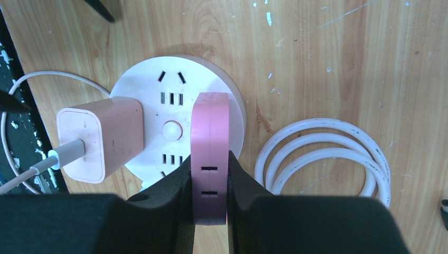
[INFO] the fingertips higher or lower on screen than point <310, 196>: higher
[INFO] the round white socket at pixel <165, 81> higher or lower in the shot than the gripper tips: higher
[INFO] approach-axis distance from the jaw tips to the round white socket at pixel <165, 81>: 4 cm
